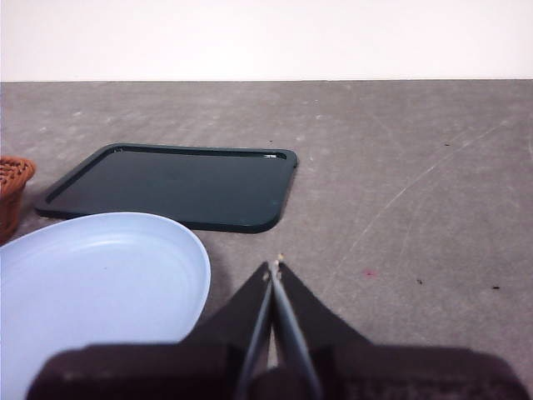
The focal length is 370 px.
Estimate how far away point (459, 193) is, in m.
0.384
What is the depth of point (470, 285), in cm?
28.1
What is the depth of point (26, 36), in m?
0.827
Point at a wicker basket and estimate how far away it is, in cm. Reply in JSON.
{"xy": [17, 170], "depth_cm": 35.3}
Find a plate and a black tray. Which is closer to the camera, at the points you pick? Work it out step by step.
Plate: pixel (112, 277), depth ~ 31.2 cm
Black tray: pixel (211, 189), depth ~ 41.1 cm
Depths: 31.2 < 41.1
Answer: plate
